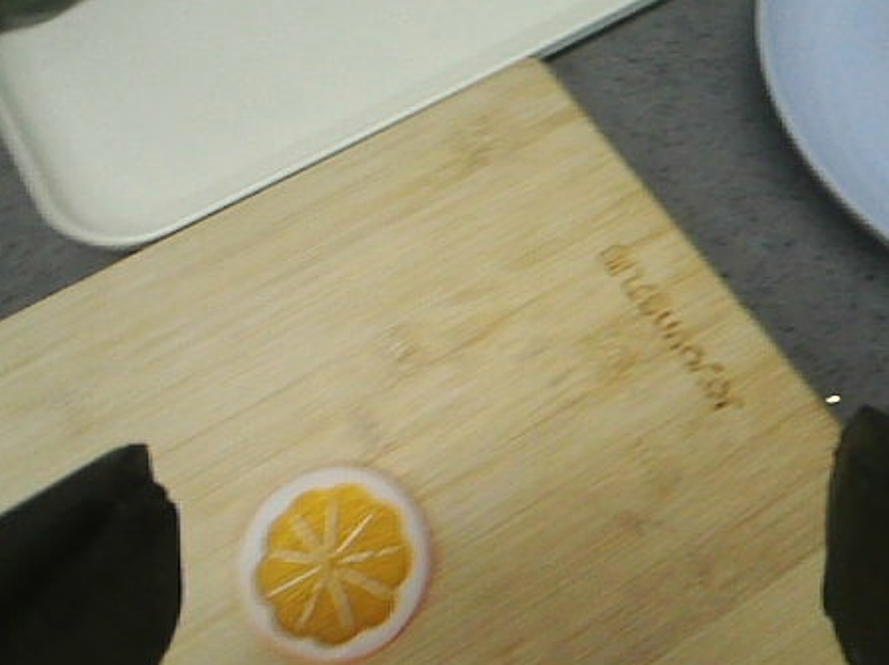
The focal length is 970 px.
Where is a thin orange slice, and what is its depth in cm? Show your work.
Pixel: (333, 559)
Edges: (335, 468), (335, 662)
Apparent size = 662 - 468 = 194 px
Real size ≈ 5.6 cm
Depth = focal length * real size / apparent size = 970 * 5.6 / 194 = 28.0 cm
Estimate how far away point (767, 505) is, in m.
0.298
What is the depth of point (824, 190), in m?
0.354
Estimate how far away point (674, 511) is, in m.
0.298
